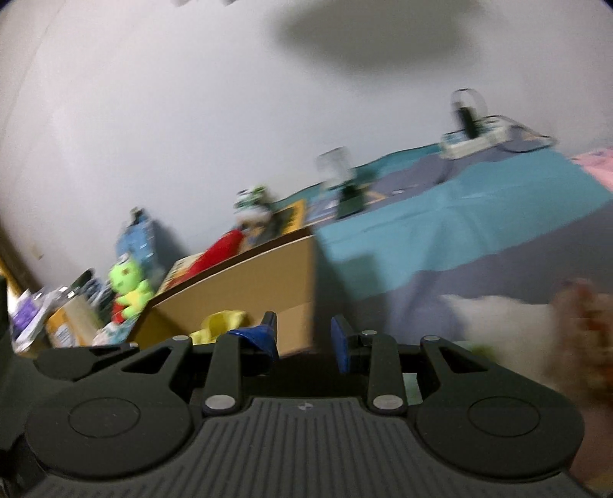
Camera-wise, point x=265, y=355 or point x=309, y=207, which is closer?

Point x=265, y=355.

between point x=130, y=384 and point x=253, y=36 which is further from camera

Point x=253, y=36.

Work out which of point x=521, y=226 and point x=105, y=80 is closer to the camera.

Point x=521, y=226.

